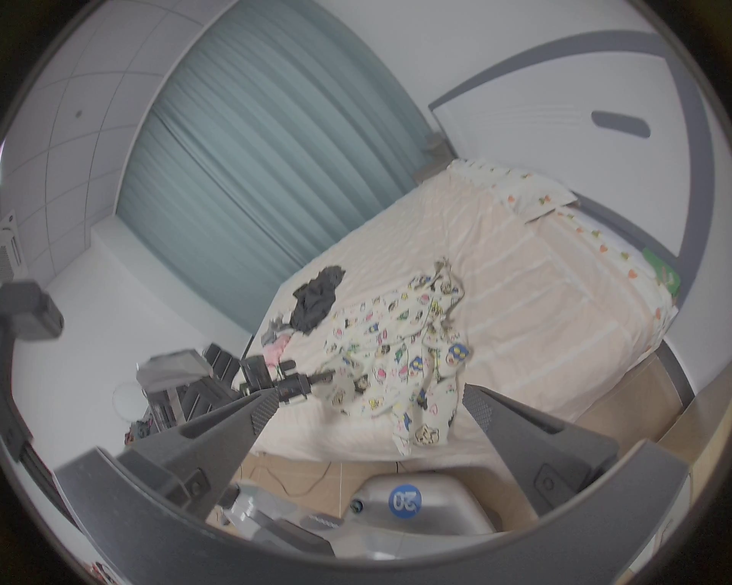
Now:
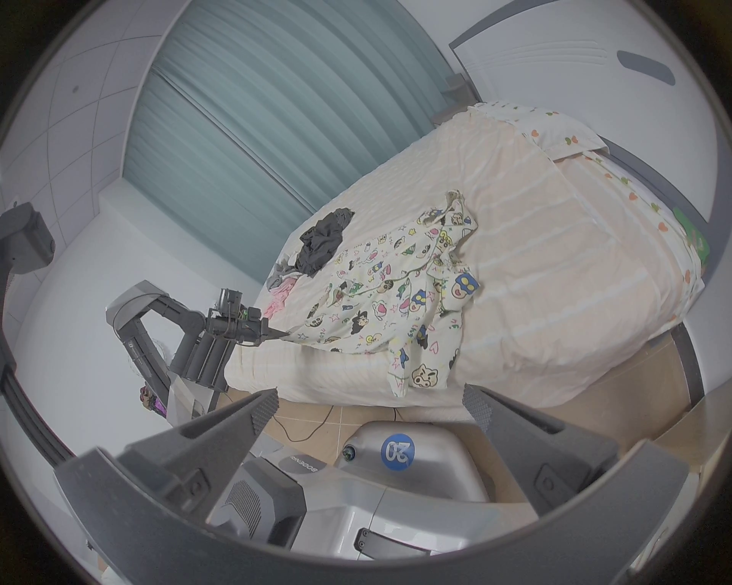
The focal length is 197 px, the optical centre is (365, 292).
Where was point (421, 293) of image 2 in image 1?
[418, 359]
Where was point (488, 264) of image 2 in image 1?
[475, 329]
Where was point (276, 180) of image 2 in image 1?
[267, 232]
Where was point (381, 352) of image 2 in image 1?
[385, 415]
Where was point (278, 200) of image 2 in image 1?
[268, 251]
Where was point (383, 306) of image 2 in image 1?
[382, 370]
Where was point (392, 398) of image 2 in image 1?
[396, 454]
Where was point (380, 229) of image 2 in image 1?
[373, 291]
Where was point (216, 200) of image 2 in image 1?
[207, 247]
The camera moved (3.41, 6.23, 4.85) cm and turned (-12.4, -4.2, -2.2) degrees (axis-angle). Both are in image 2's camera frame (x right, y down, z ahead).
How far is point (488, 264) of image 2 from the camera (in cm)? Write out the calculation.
Match in image 1: (475, 329)
Lens distortion: too large to triangulate
Depth by eye ≈ 35.3 cm
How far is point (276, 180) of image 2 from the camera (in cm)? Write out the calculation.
Match in image 1: (267, 232)
Lens distortion: too large to triangulate
Depth by eye ≈ 165.3 cm
